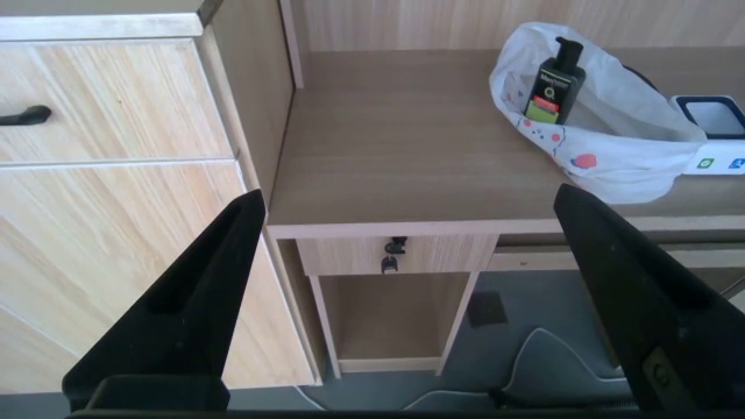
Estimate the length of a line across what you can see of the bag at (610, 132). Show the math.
Real span ~ 33.3 cm
Endpoints: (504, 46), (672, 182)
Span in the image = sqrt((672 - 504)**2 + (182 - 46)**2) = 216 px
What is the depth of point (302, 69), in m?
0.68
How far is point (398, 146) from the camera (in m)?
0.60
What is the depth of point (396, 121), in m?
0.64
